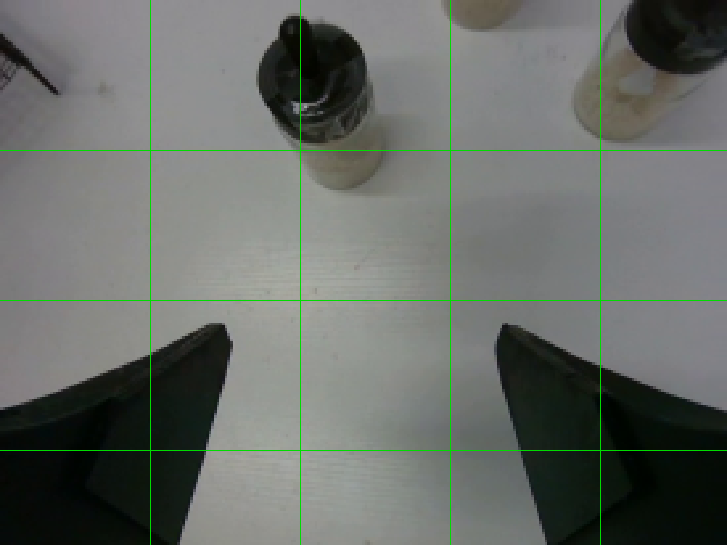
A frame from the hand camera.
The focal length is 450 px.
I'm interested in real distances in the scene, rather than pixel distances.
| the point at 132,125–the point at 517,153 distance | 31.5 cm |
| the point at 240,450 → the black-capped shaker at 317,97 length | 25.1 cm |
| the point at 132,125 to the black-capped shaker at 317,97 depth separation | 13.6 cm |
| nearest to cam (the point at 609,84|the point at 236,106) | the point at 609,84 |
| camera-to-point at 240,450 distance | 32.8 cm |
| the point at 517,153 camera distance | 33.2 cm |
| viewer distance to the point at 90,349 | 35.3 cm |
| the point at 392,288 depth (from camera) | 33.0 cm |
